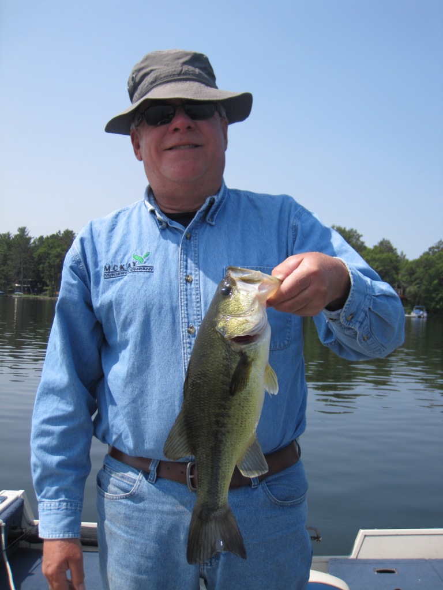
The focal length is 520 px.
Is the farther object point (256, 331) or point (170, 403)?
point (170, 403)

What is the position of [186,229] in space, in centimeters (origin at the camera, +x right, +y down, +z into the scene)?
(-19, -35, 276)

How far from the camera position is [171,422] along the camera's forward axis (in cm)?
254

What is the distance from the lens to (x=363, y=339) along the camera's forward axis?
2354 mm

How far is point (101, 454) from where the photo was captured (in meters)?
10.4

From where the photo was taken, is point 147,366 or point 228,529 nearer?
point 228,529

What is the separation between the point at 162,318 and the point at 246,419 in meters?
0.75

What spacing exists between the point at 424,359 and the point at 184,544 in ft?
98.3

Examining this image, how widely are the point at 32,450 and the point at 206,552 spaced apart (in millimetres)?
1152

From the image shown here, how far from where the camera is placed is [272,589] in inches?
95.0

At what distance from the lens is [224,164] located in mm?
2912

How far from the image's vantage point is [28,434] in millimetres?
11727

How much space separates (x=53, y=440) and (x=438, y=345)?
126ft

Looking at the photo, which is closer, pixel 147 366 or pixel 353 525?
pixel 147 366

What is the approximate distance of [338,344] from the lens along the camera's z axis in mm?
2615

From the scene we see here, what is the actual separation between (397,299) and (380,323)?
14cm

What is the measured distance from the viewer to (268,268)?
8.84 feet

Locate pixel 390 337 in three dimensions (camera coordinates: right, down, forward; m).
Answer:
(0.79, 0.20, 2.41)

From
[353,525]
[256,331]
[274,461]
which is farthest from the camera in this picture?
[353,525]

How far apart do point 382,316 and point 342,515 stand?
707 centimetres

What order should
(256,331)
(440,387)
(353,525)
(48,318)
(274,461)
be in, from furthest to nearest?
(48,318) > (440,387) > (353,525) > (274,461) > (256,331)

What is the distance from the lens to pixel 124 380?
2.65 meters

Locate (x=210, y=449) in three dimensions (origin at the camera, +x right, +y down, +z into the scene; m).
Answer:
(-0.05, 0.66, 2.20)
